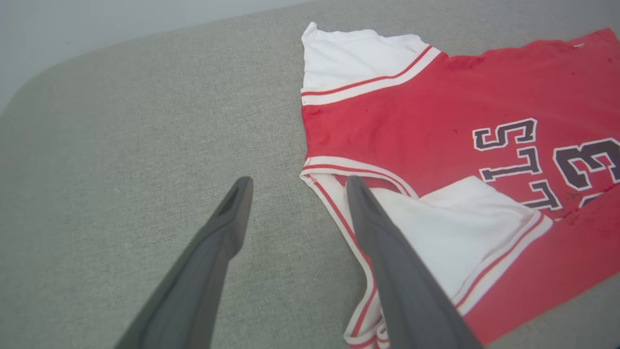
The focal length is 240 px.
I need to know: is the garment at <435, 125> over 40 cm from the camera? no
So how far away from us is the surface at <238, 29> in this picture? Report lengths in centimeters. approx. 32.9 cm
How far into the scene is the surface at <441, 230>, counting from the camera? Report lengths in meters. approx. 0.177 m
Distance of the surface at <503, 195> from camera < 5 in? no
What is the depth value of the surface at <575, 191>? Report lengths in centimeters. approx. 20.8 cm
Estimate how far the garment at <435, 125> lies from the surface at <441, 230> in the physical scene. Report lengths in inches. approx. 4.3 in
